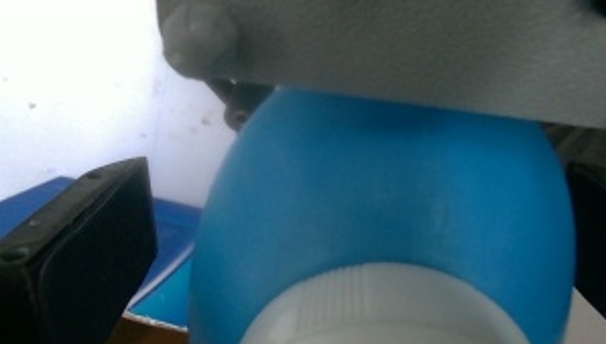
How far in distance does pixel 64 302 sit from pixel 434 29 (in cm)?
7.5

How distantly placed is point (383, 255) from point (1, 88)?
0.436 meters

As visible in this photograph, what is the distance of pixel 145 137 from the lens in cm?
38.9

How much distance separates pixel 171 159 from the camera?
0.394 m

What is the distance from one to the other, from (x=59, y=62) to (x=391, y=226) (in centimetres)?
39.6

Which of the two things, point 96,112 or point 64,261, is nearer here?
point 64,261

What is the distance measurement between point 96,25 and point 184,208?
0.172m

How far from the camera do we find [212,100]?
376 mm

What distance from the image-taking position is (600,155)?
0.453 meters

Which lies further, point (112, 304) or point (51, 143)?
point (51, 143)

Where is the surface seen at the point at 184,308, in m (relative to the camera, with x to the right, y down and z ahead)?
(-0.069, 0.079, 0.262)

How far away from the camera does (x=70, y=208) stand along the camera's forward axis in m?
0.088

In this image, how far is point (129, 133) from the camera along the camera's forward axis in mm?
389

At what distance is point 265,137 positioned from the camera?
0.264 ft

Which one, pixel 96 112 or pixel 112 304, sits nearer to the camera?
pixel 112 304

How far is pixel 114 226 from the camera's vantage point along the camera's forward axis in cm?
9.5

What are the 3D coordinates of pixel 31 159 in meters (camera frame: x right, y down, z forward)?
(-0.248, -0.011, 0.403)
